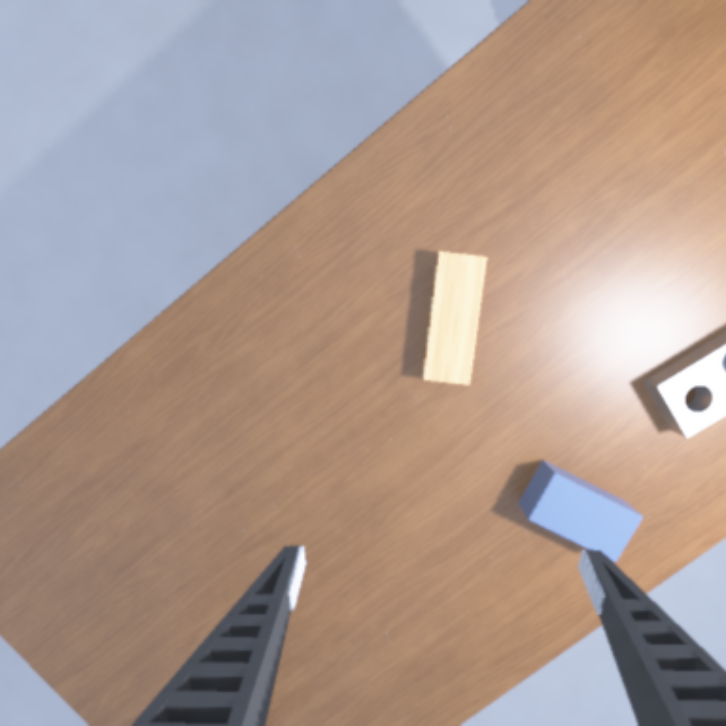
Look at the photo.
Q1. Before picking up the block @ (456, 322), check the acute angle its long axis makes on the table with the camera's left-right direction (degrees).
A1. 84°

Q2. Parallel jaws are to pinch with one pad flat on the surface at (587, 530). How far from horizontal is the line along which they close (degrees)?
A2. 90°

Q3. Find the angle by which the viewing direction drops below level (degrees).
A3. 82°

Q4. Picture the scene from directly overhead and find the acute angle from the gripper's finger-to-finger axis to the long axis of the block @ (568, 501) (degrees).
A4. 27°

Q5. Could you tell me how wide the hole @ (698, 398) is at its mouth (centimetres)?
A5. 2.7 cm

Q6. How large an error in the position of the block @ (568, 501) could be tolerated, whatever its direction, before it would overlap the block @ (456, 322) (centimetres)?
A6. 11.0 cm

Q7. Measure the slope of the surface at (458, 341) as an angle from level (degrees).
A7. 0°

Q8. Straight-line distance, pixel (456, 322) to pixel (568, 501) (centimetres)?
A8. 19.3 cm

